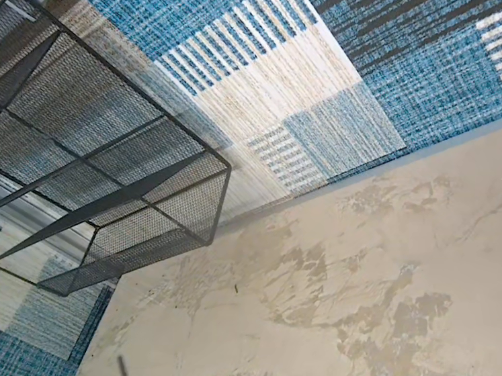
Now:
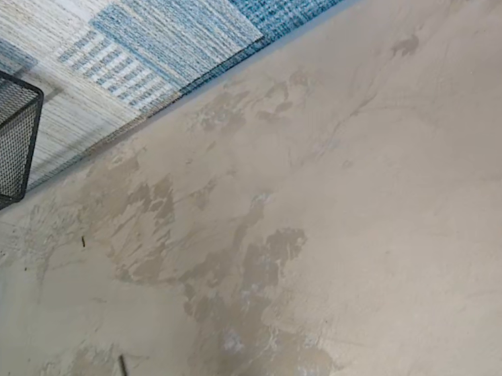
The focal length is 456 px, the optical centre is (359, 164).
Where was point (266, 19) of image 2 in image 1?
[412, 135]
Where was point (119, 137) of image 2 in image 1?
[269, 209]
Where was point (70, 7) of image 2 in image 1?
[274, 109]
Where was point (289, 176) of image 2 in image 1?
[435, 253]
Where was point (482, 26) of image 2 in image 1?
out of view
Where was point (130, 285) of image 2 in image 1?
[283, 327]
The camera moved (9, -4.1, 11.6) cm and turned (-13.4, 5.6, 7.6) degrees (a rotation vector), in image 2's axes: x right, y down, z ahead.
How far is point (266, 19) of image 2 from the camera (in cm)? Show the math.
In image 1: (412, 135)
Lens distortion: small, but non-square pixels can throw off triangulation
Depth by eye: about 45.4 cm
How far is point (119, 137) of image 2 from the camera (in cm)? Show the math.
In image 1: (269, 209)
Lens distortion: small
Corrected for the turn = (269, 209) rotated by (13.4, -5.6, -7.6) degrees = (221, 117)
Shift in x = 221 - 119 = 102 px
Pixels from centre = 221 - 359 = -138 px
Depth = (focal length * move right - pixels from centre * move ahead) / shift = (456 * 9 - (-138) * 11.6) / 102 = (4104 - (-1600.8)) / 102 = 5704.8 / 102 = 55.9 cm
